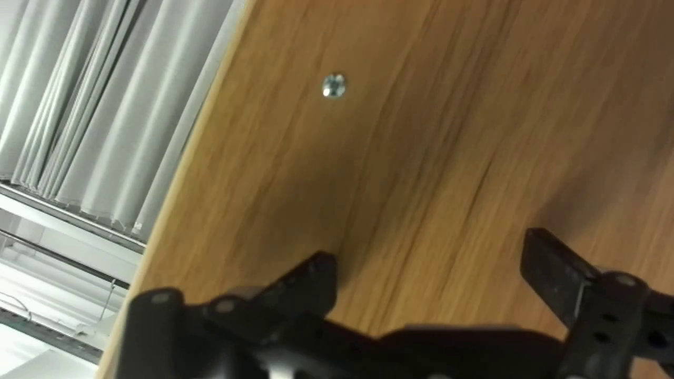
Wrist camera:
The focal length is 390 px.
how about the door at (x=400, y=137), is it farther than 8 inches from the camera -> no
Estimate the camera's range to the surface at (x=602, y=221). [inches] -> about 6.6 inches
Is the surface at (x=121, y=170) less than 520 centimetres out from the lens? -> yes
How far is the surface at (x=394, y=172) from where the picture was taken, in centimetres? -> about 15.7 centimetres
